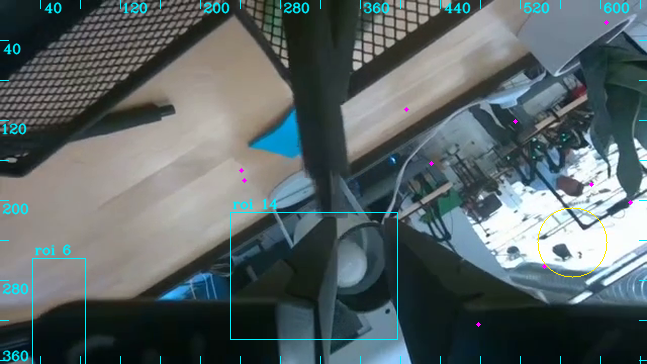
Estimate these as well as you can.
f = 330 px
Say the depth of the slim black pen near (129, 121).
0.19 meters
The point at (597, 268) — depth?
3.22 meters
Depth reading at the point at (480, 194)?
3.34 meters
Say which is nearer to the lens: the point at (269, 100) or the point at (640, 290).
the point at (269, 100)
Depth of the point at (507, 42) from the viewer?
0.45 meters
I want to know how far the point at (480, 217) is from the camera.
3.44 meters
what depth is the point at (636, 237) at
3.08 meters
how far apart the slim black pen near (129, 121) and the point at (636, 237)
4.28 meters
